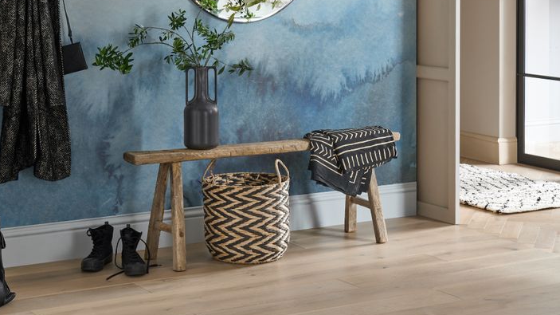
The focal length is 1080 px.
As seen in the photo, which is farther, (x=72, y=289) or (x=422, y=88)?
(x=422, y=88)

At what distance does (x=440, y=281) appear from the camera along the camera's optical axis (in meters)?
4.44

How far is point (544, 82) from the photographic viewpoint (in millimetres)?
6977

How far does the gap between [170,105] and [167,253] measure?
691mm

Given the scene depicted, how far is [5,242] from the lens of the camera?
4726 mm

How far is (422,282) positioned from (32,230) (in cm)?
175

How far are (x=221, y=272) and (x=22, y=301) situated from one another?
2.77 ft

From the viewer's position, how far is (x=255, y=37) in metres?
5.23

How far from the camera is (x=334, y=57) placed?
5425 millimetres

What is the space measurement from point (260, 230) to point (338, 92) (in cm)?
105

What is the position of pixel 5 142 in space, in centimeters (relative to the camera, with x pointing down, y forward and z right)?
(-6, 473, -118)

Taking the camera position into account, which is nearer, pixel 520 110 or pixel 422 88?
pixel 422 88

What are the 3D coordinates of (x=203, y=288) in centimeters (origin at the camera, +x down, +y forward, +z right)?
(53, 444, -31)

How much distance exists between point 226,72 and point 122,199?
2.54 ft

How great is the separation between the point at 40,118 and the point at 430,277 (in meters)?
1.81

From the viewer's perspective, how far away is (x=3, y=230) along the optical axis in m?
4.82

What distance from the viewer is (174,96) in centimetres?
510

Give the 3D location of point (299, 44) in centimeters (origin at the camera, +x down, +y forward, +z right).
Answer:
(-56, 533, 9)

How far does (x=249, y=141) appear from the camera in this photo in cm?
528

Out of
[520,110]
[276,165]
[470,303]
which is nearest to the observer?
[470,303]

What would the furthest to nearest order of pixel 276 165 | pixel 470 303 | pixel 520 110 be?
pixel 520 110, pixel 276 165, pixel 470 303

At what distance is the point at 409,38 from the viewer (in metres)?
5.63

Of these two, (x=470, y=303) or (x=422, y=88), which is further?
(x=422, y=88)
